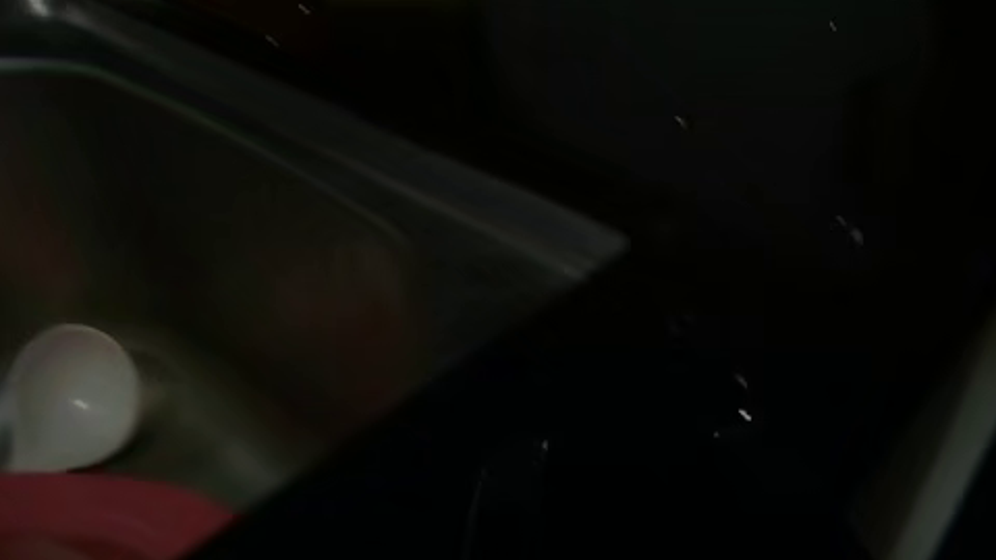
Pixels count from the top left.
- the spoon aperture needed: 7 cm
